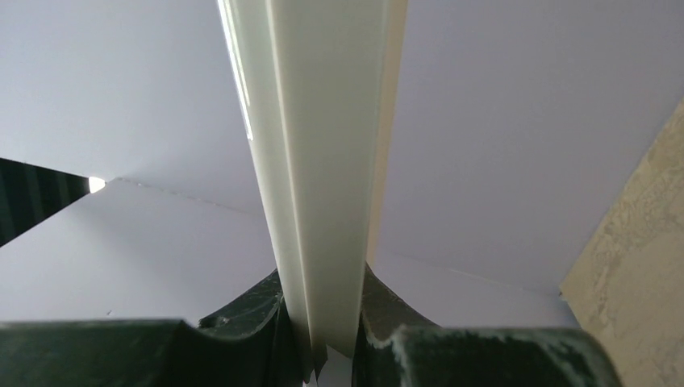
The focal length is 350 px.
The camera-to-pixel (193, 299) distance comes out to 494 mm.
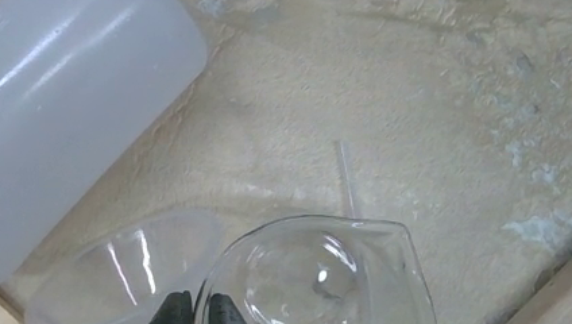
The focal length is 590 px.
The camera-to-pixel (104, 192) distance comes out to 201 mm.
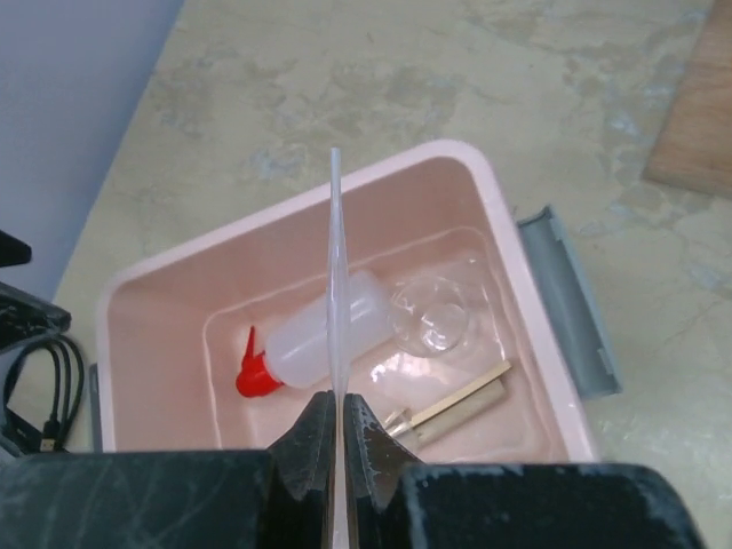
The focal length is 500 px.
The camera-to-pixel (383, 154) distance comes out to 468 mm.
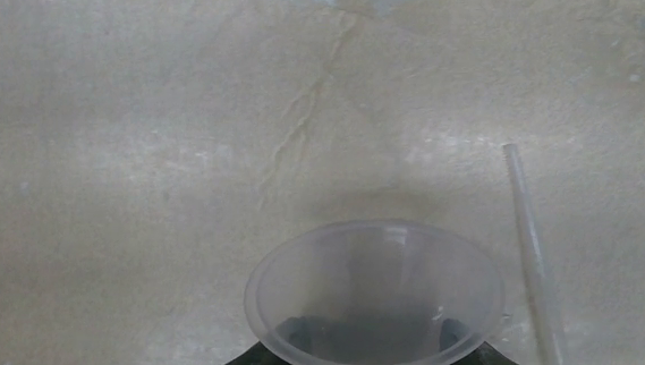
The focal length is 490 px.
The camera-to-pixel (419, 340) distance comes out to 152 mm.
